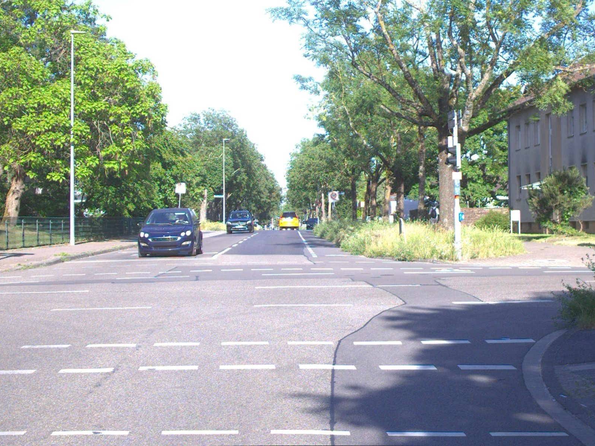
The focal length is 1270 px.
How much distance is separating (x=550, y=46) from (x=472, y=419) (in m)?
28.2

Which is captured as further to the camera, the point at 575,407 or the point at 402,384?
the point at 402,384

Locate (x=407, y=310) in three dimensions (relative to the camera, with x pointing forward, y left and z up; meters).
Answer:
(17.61, -1.52, -1.21)

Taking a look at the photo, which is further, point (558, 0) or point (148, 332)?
point (558, 0)

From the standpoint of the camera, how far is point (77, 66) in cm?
5903

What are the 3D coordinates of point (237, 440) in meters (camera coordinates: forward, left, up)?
(8.00, 0.37, -1.36)

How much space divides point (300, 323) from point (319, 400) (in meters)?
5.85

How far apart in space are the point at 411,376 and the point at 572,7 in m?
25.8

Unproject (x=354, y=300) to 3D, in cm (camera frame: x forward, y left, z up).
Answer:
(1972, -89, -118)

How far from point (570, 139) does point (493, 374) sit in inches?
2069

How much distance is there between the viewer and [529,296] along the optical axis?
1974 centimetres

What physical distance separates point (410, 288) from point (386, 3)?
752 inches

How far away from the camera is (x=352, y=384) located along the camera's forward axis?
10.5 meters

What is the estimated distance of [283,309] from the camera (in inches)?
711

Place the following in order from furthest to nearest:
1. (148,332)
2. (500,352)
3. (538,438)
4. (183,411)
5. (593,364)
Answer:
(148,332), (500,352), (593,364), (183,411), (538,438)

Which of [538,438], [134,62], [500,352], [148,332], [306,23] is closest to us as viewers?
[538,438]

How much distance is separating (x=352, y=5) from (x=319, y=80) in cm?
1668

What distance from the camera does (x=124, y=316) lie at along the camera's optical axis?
55.7 feet

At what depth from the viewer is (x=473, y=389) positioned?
10293 millimetres

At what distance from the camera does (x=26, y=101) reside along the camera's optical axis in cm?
5008

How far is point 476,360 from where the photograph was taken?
1203 centimetres

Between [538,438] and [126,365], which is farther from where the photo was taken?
[126,365]

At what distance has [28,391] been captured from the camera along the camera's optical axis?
10.3 metres
